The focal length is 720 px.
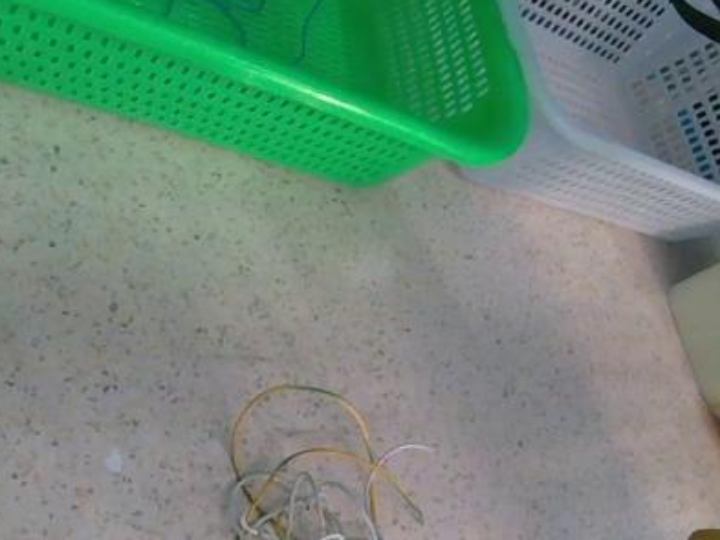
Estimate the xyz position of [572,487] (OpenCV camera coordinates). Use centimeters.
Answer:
(13.3, 13.8, 45.1)

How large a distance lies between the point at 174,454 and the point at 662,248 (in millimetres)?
514

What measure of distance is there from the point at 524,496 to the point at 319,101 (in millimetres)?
261

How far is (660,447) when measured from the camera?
53.0 cm

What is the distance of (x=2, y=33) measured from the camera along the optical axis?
286 millimetres

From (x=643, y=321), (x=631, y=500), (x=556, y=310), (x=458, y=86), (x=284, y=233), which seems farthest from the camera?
(x=643, y=321)

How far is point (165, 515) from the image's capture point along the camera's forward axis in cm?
29.1

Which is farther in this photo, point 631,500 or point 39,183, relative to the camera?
point 631,500

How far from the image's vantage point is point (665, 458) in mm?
526

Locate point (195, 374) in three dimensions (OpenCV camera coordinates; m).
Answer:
(-0.077, 0.049, 0.328)

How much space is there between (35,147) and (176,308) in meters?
0.101

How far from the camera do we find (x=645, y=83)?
0.738 m

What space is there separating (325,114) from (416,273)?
13.7 centimetres

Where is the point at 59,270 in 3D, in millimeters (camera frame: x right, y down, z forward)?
(-134, 0, 310)

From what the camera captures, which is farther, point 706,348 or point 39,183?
point 706,348

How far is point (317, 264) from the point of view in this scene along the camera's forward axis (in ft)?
1.328

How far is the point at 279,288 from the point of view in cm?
38.0

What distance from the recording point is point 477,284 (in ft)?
1.584

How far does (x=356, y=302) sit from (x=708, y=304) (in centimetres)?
34.5

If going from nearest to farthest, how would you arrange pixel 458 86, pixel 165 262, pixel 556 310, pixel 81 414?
pixel 81 414 → pixel 165 262 → pixel 458 86 → pixel 556 310

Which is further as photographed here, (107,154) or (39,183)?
(107,154)

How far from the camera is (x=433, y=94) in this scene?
1.514 feet

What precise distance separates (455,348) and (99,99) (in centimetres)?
24.8
